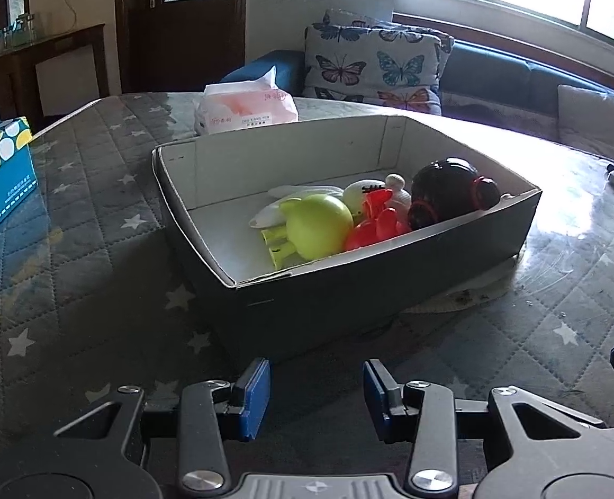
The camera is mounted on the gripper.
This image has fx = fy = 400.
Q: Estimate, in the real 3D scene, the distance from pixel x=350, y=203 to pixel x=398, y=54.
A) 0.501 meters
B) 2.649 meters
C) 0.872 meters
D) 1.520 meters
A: D)
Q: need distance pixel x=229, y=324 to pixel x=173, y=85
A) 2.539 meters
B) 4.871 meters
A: A)
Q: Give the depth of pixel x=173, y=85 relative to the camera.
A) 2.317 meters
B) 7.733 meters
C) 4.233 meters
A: A)
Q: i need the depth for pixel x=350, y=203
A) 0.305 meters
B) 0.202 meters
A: A)
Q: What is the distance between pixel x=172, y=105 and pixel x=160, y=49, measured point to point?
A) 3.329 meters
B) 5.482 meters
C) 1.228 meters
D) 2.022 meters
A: D)
